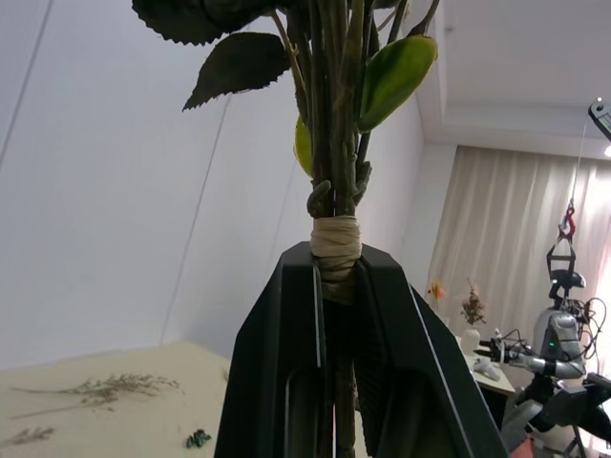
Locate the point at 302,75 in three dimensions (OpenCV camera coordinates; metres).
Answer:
(-0.001, -0.039, 0.095)

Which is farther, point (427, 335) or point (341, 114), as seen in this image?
point (341, 114)

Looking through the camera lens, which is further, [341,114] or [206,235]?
[206,235]

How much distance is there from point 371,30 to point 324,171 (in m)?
0.038

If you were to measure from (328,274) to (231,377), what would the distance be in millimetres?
31

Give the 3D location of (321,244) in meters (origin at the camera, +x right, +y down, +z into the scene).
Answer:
(0.004, 0.003, 0.083)

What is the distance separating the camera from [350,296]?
81mm

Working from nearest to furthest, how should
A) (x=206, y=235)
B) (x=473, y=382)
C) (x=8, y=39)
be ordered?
(x=473, y=382)
(x=8, y=39)
(x=206, y=235)

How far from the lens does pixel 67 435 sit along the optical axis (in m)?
0.428

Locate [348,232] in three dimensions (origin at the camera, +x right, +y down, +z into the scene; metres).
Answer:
(0.010, 0.000, 0.083)

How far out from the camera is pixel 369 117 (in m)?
0.089

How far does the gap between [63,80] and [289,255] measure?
604mm

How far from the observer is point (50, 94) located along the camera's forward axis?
0.519 metres

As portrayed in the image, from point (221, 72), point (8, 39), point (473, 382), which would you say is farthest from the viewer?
point (8, 39)

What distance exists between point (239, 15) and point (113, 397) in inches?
23.26

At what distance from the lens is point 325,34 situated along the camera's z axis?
8.8 cm

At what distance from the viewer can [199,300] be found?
902 mm

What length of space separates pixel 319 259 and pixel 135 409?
55.8cm

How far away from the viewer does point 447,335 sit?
66mm

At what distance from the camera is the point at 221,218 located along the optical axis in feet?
2.940

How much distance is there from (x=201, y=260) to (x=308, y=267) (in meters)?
0.840

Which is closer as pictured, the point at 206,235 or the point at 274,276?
the point at 274,276

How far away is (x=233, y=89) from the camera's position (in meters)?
0.113
